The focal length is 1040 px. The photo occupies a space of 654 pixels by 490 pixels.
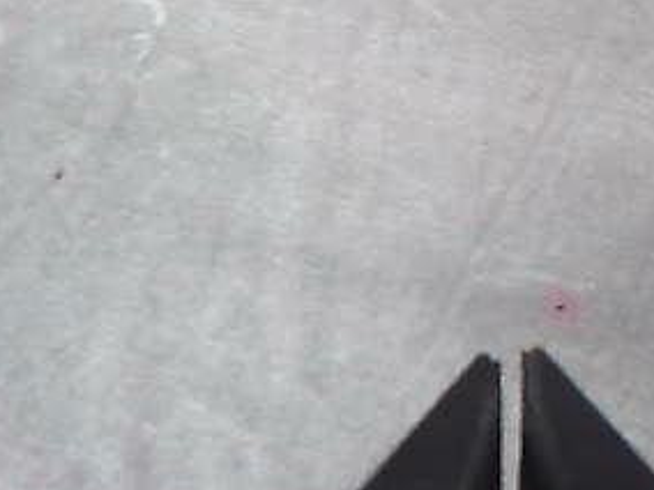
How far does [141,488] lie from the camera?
0.301 meters

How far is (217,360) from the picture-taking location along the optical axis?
0.305 metres

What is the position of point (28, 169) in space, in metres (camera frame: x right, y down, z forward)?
(-0.089, -0.024, 0.337)

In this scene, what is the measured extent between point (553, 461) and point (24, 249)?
25.9cm

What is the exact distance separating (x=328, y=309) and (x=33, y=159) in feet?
0.348

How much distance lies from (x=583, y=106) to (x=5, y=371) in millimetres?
181

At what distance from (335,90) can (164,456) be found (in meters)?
0.113

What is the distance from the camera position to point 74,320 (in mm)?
320

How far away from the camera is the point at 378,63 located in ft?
1.034

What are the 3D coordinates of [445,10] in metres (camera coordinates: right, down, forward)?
(0.035, -0.072, 0.314)

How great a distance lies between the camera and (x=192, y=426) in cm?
30.2

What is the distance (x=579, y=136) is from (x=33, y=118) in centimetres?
16.9

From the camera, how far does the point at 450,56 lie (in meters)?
0.310

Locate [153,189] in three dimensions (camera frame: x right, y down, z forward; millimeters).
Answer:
(-51, -17, 324)

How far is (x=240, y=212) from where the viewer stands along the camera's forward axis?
315 mm

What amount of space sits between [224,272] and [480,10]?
109 mm

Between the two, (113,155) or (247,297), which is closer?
(247,297)

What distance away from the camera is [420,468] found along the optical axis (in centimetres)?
9.6

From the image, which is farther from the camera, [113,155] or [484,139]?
[113,155]

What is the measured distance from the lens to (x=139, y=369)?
31.0 centimetres
